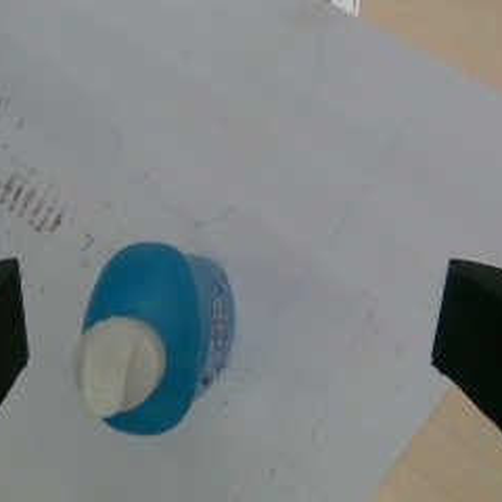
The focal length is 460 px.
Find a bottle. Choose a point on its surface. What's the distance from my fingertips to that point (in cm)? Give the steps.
Where the fingertips would meet: pixel (221, 277), depth ≈ 11.2 cm
Bottle: pixel (157, 329), depth ≈ 18.3 cm
Ahead = object depth − fingertip depth = 18.3 − 11.2 = 7.1 cm
Right of the fingertips ≈ -2.0 cm
Down from the fingertips ≈ 2.5 cm
Total distance = √(ahead² + right² + down²) = √(7.1² + (-2.0)² + 2.5²) = 7.8 cm
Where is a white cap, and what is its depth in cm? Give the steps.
Pixel: (120, 352)
Edges: (105, 320), (134, 407)
Size in pixels = √((134 − 105)² + (407 − 320)²) = 92 px
Actual size ≈ 3.3 cm
Depth = focal length × actual size / size in pixels = 460 × 3.3 / 92 = 16.5 cm
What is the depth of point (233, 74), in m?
0.363
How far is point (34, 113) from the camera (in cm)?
39.4
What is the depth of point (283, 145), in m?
0.350
